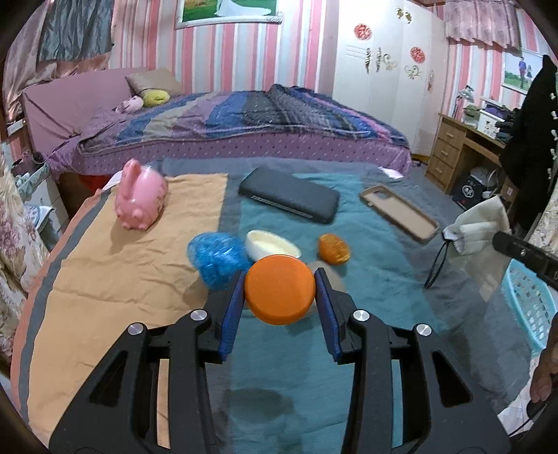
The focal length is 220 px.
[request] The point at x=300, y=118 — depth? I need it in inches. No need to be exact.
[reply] It's roughly 34 in from the lens.
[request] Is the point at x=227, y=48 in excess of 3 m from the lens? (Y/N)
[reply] N
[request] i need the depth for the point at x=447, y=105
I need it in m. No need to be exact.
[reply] Around 1.86 m.
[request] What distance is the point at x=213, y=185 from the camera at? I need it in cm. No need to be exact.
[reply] Close to 34 cm.
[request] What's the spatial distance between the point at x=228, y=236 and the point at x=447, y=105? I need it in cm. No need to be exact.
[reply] Roughly 319 cm.
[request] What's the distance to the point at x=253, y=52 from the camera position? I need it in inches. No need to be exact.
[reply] Maybe 79 in.
